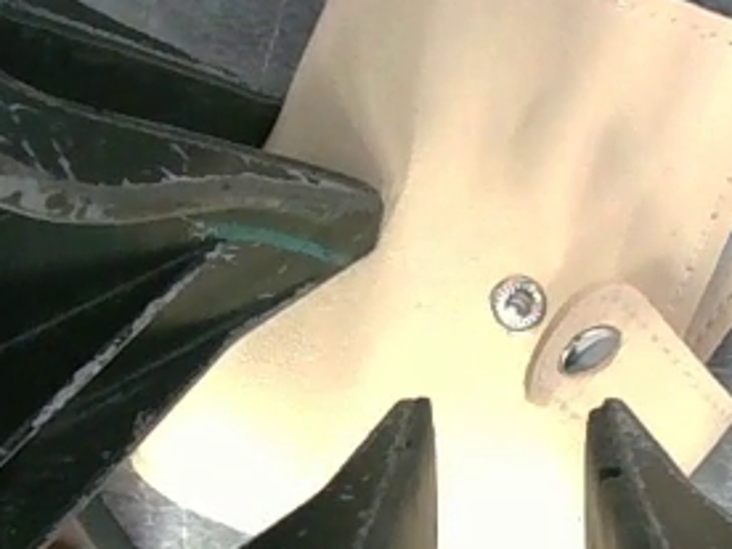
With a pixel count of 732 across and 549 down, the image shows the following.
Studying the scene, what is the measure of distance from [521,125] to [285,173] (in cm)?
3.8

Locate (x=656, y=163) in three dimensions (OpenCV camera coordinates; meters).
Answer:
(0.043, -0.017, 0.167)

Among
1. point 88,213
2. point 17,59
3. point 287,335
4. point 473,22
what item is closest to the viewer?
point 88,213

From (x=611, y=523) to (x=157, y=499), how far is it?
126mm

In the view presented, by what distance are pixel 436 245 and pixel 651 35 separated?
45mm

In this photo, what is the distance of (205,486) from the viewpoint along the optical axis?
205mm

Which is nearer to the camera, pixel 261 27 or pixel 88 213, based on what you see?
pixel 88 213

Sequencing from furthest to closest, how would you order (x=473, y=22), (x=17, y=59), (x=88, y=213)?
(x=473, y=22), (x=17, y=59), (x=88, y=213)

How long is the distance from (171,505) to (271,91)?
78mm

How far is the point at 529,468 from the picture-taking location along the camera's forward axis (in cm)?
18.4

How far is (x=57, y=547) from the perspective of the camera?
211mm

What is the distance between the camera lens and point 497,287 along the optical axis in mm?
175

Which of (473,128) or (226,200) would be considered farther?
(473,128)

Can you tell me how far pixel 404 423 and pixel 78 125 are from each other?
0.049 metres

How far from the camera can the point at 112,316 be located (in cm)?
14.2

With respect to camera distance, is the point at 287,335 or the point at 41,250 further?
the point at 287,335

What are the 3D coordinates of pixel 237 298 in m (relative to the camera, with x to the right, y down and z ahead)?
(-0.017, 0.003, 0.164)

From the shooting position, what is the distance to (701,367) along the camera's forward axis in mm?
172

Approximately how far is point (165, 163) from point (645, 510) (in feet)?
0.207

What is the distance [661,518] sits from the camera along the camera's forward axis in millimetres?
98

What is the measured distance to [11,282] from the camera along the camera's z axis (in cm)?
12.9

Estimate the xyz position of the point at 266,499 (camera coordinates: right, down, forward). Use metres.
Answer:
(-0.016, 0.039, 0.200)

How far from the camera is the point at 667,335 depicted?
171mm
